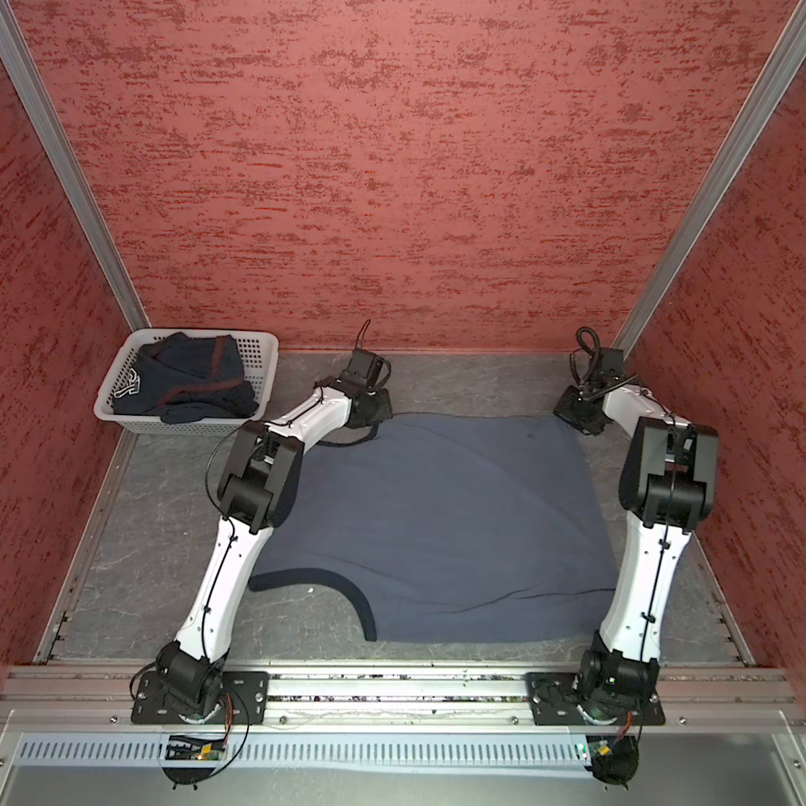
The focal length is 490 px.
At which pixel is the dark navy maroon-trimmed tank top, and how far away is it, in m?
(178, 377), 1.070 m
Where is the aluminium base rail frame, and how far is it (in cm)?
(729, 700), 77.6 cm
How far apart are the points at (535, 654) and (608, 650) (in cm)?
16.7
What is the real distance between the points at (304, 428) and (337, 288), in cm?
51.7
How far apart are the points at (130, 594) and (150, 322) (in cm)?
65.0
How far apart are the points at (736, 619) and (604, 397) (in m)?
0.489
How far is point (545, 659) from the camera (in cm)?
79.6
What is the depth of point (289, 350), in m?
1.283
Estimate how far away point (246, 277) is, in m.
1.091
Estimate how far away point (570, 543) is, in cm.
93.6
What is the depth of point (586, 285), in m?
1.118
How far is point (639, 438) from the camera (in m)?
0.652
